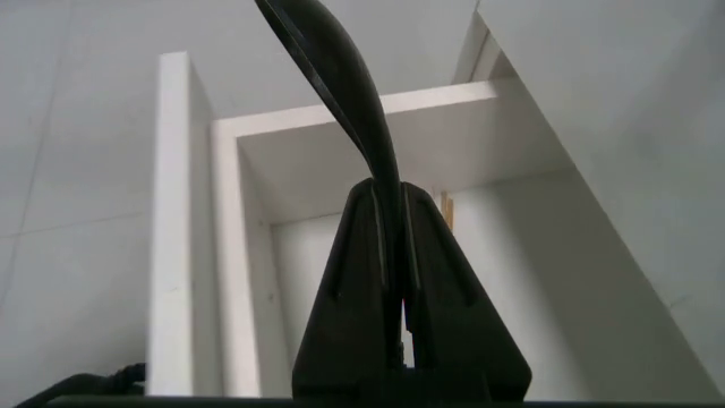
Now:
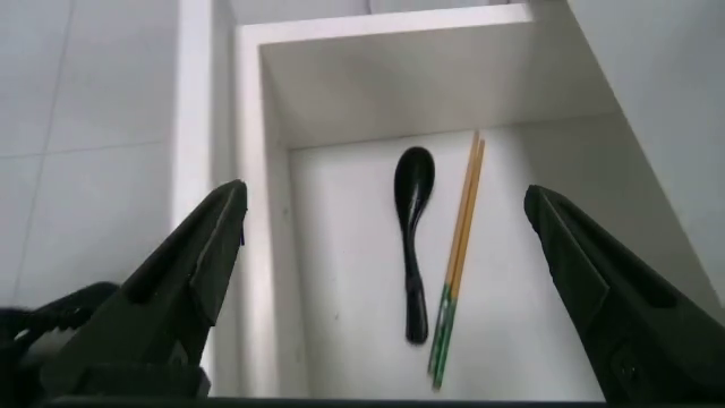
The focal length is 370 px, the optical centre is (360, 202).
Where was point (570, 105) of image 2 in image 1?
[541, 162]
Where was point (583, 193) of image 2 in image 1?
[565, 246]
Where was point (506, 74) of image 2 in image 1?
[478, 141]
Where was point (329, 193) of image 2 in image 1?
[314, 267]
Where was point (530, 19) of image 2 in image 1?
[494, 95]
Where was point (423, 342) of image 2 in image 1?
out of view
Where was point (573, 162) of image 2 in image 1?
[551, 216]
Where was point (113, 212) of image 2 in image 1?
[93, 289]
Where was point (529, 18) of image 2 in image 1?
[492, 94]
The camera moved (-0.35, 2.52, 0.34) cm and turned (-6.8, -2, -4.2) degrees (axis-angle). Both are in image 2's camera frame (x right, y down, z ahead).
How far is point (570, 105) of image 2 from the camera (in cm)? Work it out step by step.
Match in image 1: (541, 162)
Lens distortion: small
Without the rotation = (541, 162) rotated by (6.8, 2, 4.2) degrees = (565, 130)
Parallax in y = 130 − 105 = 25 px
Pixels from centre = 130 − 202 = -72 px
Depth = (focal length × move down − pixels from centre × move ahead) ÷ parallax = (370 × 2.52 − (-72) × 0.34) ÷ 25 = (932.4 − (-24.48)) ÷ 25 = 956.88 ÷ 25 = 38.3 cm
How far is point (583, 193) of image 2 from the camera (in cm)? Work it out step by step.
Match in image 1: (565, 246)
Lens distortion: small
Without the rotation = (565, 246) rotated by (6.8, 2, 4.2) degrees = (578, 218)
Parallax in y = 218 − 193 = 25 px
Pixels from centre = 218 − 202 = 16 px
Depth = (focal length × move down − pixels from centre × move ahead) ÷ parallax = (370 × 2.52 − 16 × 0.34) ÷ 25 = (932.4 − 5.44) ÷ 25 = 926.96 ÷ 25 = 37.1 cm
